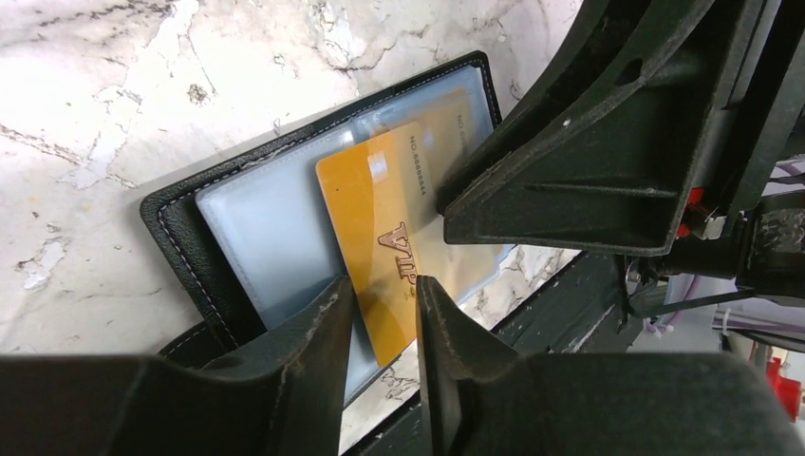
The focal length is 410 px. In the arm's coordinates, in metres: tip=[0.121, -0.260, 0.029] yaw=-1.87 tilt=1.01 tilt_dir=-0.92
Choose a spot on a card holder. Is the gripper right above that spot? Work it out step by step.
Card holder: at (172, 214)
Going straight down, the gripper lands at: (371, 280)
Error right in the picture ≈ -0.064 m
Error up in the picture ≈ 0.028 m
Picture right, in the arm's axes = (cos(yaw), sin(yaw)) = (cos(-1.87), sin(-1.87)) = (-0.295, -0.956)
Picture up, in the arm's axes = (-sin(yaw), cos(yaw)) = (0.956, -0.295)
Move = error right × picture right + error up × picture up = -0.064 × (-0.295, -0.956) + 0.028 × (0.956, -0.295) = (0.046, 0.053) m
Target = tip + move = (0.121, -0.260) + (0.046, 0.053) = (0.167, -0.207) m
Distance to move = √(0.046² + 0.053²) = 0.070 m
Lined up (within 0.02 m)? 0.070 ≥ 0.02, so no
